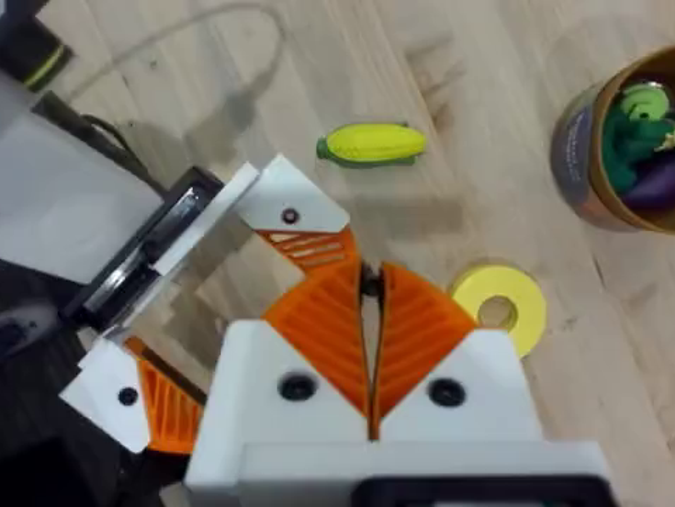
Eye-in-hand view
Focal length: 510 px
camera depth of the spot at pixel (242,202): 27.1 centimeters
the spot at pixel (490,52) depth from viewpoint: 44.1 centimeters
the spot at pixel (428,138) z-depth: 44.7 centimeters
the spot at pixel (279,140) camera range: 44.4 centimeters
